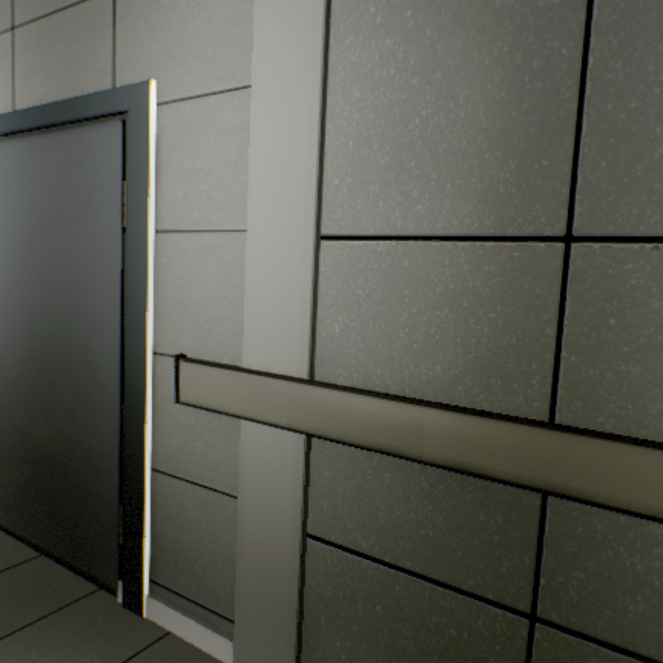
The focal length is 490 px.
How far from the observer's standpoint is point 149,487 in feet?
7.09

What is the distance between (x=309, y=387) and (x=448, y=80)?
0.99 meters

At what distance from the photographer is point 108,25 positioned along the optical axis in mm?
2184

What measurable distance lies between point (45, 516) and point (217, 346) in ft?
4.98

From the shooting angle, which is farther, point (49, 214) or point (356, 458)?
point (49, 214)

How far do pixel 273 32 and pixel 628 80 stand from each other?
1.11 m

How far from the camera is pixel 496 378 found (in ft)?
4.19

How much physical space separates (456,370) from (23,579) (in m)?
2.36

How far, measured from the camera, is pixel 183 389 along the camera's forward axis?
1943 millimetres

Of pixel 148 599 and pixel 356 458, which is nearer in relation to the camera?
pixel 356 458

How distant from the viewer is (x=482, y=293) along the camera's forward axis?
1291 millimetres

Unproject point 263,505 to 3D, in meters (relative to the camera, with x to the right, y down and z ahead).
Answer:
(-0.23, 0.61, 1.77)

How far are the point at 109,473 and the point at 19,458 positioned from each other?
79 cm

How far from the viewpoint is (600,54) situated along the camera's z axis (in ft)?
3.59

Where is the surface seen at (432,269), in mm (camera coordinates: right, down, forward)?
(293, -177, 1377)

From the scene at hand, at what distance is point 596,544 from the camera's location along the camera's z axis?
1146 mm

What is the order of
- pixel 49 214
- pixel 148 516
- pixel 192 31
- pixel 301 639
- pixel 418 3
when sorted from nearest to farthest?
pixel 418 3, pixel 301 639, pixel 192 31, pixel 148 516, pixel 49 214

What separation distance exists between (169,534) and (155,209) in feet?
4.34

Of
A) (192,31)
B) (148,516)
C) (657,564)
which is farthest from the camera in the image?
(148,516)

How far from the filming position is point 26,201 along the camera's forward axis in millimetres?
2595

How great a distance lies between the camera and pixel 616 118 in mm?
1079

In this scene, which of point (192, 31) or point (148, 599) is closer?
point (192, 31)

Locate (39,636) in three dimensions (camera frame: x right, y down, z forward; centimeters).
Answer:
(-114, 121, 211)
